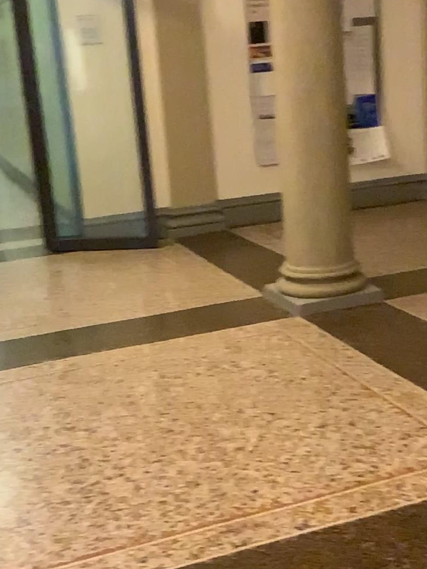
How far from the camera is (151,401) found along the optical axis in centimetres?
402

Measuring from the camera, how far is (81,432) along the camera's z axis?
3.77m

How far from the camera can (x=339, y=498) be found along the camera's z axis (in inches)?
120

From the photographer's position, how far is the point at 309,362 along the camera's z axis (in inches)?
170

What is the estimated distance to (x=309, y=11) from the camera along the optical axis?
16.1 feet

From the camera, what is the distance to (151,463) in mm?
3435

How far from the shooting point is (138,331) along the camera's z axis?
16.3ft

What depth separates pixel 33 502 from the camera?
127 inches

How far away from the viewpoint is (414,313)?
493 centimetres
